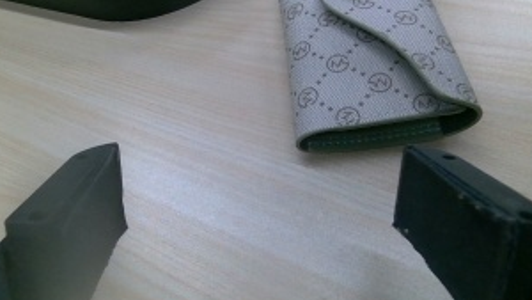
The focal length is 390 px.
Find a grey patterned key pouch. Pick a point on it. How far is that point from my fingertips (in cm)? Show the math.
Where the fingertips would meet: at (255, 164), depth ≈ 11.2 cm
Grey patterned key pouch: at (380, 86), depth ≈ 14.3 cm
Forward = object depth - fingertip depth = 14.3 - 11.2 = 3.1 cm
Right of the fingertips ≈ 4.9 cm
Down from the fingertips ≈ -2.7 cm
Total distance = sqrt(forward^2 + right^2 + down^2) = sqrt(3.1^2 + 4.9^2 + (-2.7)^2) = 6.4 cm
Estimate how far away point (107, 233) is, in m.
0.087
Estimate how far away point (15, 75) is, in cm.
22.9
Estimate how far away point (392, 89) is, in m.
0.141
